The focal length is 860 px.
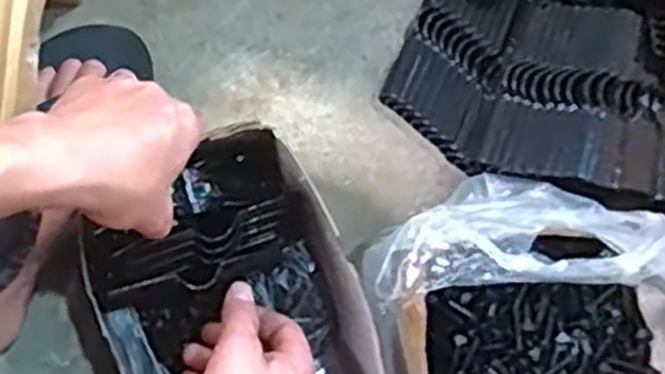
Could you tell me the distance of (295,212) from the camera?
0.613 meters

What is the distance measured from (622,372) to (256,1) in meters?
0.372

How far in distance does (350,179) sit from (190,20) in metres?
0.179

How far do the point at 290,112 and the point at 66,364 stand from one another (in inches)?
10.12

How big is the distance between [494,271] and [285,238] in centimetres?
14.0

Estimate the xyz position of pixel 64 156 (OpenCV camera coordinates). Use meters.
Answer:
(-0.128, -0.014, 0.399)

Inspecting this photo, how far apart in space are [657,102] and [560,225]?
150 millimetres

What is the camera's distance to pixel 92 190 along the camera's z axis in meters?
0.406

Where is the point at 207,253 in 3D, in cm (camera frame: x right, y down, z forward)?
(-8.3, 4.4, 56.8)

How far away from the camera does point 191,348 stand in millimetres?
581

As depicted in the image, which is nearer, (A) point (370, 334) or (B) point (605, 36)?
(A) point (370, 334)

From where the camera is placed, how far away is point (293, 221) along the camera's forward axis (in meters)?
0.610

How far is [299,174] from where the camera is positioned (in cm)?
61.4

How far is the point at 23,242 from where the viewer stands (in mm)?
533

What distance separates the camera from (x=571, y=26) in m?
0.663

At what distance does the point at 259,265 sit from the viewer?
2.013 ft

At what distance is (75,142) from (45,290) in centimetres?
25.5

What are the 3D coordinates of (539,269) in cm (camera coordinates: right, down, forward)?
(11.8, 4.7, 54.7)

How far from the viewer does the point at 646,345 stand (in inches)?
25.39
